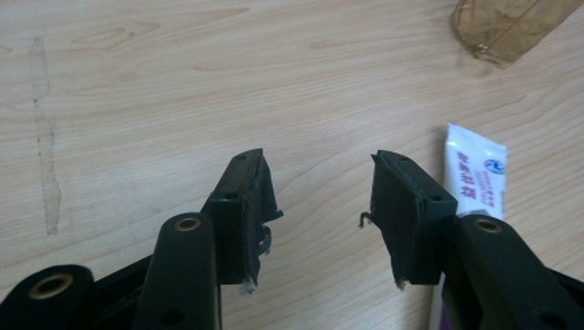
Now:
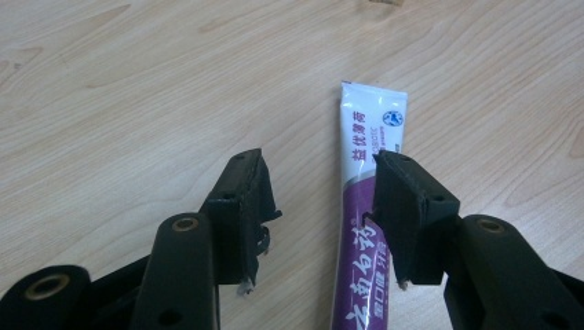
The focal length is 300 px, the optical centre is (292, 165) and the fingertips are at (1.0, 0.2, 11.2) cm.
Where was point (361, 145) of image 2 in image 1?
[469, 183]
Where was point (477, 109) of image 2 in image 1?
[569, 178]
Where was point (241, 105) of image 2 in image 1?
[344, 120]
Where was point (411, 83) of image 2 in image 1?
[506, 139]
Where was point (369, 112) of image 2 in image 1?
[472, 155]
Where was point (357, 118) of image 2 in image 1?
[462, 159]
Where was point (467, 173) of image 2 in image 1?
[562, 238]
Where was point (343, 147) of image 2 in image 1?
[451, 182]
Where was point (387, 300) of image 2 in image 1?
out of view
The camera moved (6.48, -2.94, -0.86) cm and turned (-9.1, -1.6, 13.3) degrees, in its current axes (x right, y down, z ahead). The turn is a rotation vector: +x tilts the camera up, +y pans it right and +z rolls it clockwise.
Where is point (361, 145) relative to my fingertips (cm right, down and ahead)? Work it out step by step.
In image 1: (469, 183)
Lens distortion: small
With the camera's turn undone = (469, 183) rotated by (9.1, 1.6, -13.3) degrees = (477, 92)
Shift in x = 477 - 361 = 116 px
Pixels from centre = 477 - 292 = 185 px
Depth = (focal length × move right - pixels from centre × move ahead) / shift = (300 × 6.48 - 185 × (-0.86)) / 116 = (1944 - (-159.1)) / 116 = 2103.1 / 116 = 18.1 cm
Right of the camera = (x - centre x) × depth / focal length = (361 - 292) × 18.1 / 300 = 4.2 cm
Down from the camera = (y - centre y) × depth / focal length = (145 - 165) × 18.1 / 300 = -1.2 cm
From the fingertips = (right, down, depth) - fingertips = (4.2, -1.2, 18.1) - (1.0, 0.2, 11.2) = (3.2, -1.4, 6.9) cm
Is that point where the fingertips would close? no
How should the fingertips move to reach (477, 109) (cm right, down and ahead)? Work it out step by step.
In image 1: (569, 178)
Lens distortion: small
With the camera's turn undone = (569, 178) rotated by (9.1, 1.6, -13.3) degrees = (581, 62)
Shift in x = 581 - 477 = 104 px
Pixels from centre = 581 - 292 = 289 px
Depth = (focal length × move right - pixels from centre × move ahead) / shift = (300 × 6.48 - 289 × (-0.86)) / 104 = (1944 - (-248.54)) / 104 = 2192.54 / 104 = 21.1 cm
Right of the camera = (x - centre x) × depth / focal length = (477 - 292) × 21.1 / 300 = 13.0 cm
Down from the camera = (y - centre y) × depth / focal length = (109 - 165) × 21.1 / 300 = -3.9 cm
From the fingertips = (right, down, depth) - fingertips = (13.0, -3.9, 21.1) - (1.0, 0.2, 11.2) = (12.0, -4.1, 9.9) cm
Is that point where the fingertips would close? no
